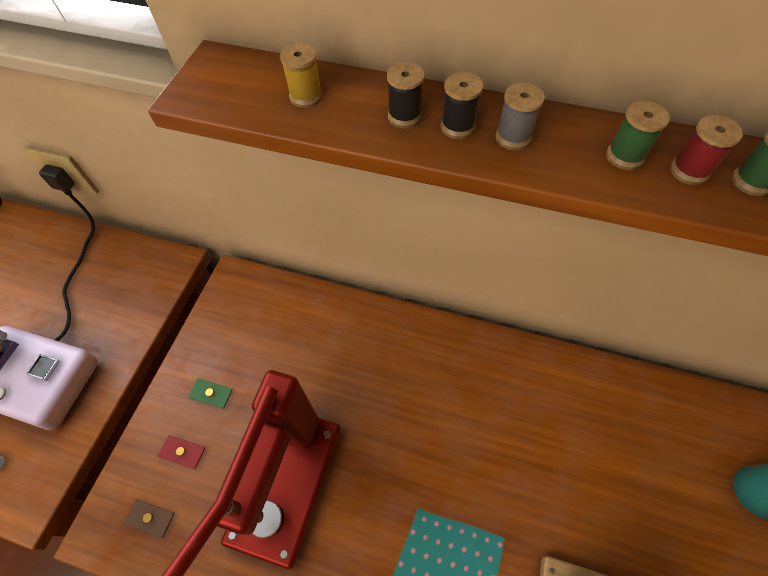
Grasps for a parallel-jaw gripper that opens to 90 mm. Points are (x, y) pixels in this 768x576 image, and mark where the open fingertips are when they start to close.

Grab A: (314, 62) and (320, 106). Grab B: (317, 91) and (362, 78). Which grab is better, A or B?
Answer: A

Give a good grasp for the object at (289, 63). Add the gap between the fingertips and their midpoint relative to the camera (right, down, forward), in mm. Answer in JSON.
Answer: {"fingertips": [[274, 90], [331, 81]], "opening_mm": 51, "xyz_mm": [-71, -179, 424]}

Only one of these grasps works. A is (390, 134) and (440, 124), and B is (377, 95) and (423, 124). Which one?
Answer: B

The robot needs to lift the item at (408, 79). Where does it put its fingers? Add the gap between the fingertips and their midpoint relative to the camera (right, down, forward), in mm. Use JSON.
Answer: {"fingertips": [[376, 105], [435, 105]], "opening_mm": 50, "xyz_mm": [18, -155, 407]}

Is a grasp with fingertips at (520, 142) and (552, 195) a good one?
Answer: No

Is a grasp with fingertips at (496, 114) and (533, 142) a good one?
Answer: Yes

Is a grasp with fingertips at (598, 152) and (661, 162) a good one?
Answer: Yes

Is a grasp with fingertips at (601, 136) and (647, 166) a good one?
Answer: Yes

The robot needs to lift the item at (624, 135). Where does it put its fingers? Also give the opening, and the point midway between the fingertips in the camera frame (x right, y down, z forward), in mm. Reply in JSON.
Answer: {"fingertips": [[599, 133], [663, 158]], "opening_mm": 52, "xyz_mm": [195, -112, 378]}

